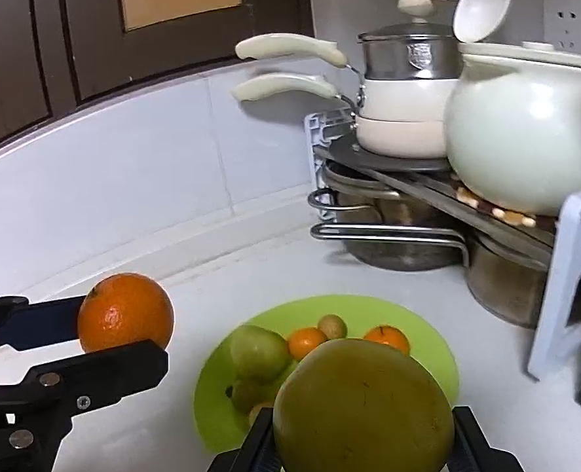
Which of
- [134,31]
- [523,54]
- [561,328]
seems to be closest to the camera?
[523,54]

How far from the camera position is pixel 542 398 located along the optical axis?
0.854ft

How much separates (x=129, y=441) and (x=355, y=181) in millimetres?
340

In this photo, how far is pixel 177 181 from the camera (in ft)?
1.728

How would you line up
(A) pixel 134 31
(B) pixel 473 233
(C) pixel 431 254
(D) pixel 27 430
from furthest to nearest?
(A) pixel 134 31
(C) pixel 431 254
(B) pixel 473 233
(D) pixel 27 430

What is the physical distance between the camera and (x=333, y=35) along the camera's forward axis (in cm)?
53.7

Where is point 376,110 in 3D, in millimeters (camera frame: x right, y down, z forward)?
(87, -136, 414)

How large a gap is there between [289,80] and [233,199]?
18.7cm

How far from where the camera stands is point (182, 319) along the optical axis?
1.483 ft

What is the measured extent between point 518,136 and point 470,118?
4.1 cm

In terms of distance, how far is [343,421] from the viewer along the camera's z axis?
0.083 meters

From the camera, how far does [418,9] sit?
38.2cm

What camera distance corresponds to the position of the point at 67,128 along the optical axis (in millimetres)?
443

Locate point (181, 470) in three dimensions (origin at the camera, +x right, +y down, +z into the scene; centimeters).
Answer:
(-9.4, 17.7, 27.1)

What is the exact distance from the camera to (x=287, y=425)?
0.091 m

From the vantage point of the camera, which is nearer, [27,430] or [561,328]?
[27,430]

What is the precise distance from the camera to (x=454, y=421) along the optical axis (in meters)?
0.092

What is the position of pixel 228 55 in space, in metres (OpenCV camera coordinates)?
(-0.099, -0.264, 0.546)

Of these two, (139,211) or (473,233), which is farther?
(139,211)

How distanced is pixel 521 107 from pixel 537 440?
24.3cm

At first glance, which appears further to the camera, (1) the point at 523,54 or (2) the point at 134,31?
(2) the point at 134,31

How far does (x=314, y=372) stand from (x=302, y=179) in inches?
20.11

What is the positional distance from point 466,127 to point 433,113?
0.110 m
